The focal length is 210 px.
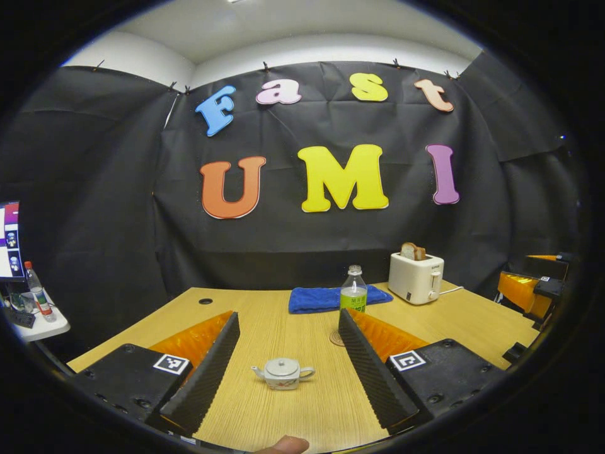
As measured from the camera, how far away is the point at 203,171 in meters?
0.805

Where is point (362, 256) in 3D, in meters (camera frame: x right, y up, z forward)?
(0.225, -0.126, 0.726)

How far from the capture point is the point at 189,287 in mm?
788

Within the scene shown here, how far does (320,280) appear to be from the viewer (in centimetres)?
74.2

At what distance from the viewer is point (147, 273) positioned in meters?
0.685

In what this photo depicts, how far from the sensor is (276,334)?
0.431 metres

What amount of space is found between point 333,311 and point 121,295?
32.99 inches

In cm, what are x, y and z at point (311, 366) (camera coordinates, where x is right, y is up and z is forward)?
(2.5, -30.6, 30.2)

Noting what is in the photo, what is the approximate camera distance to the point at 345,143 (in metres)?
0.748

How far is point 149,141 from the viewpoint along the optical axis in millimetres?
714

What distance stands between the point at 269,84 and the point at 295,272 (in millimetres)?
1062

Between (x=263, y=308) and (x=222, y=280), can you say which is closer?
(x=263, y=308)

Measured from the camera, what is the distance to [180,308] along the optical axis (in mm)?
531

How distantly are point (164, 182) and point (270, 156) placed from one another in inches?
20.61

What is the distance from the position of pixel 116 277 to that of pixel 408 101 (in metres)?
1.620

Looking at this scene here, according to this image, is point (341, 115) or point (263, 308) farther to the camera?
point (341, 115)
